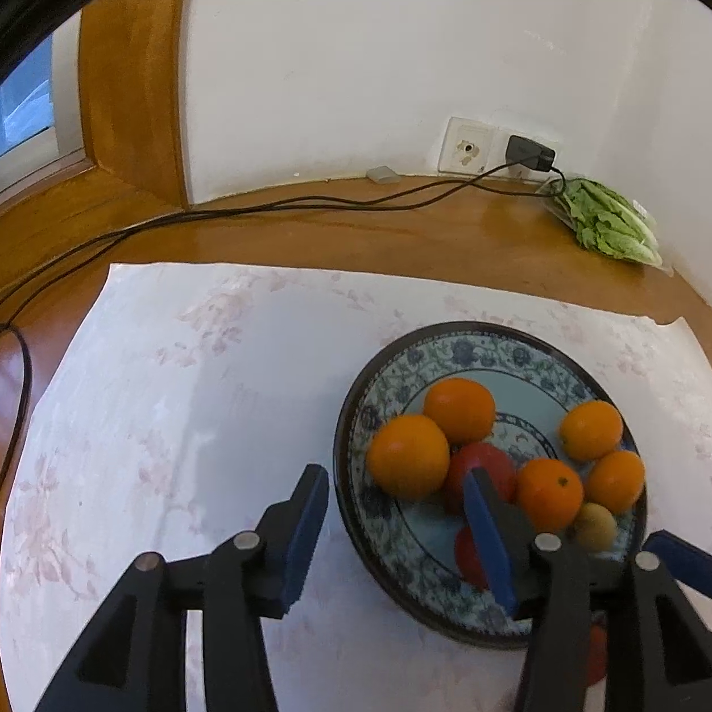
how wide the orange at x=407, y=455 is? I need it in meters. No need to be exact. roughly 0.03 meters
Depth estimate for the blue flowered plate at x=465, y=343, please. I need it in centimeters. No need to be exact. roughly 20 centimeters
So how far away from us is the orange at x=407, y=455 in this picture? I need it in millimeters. roughly 131 millimeters
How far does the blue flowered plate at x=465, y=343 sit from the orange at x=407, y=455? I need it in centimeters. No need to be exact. roughly 10 centimeters
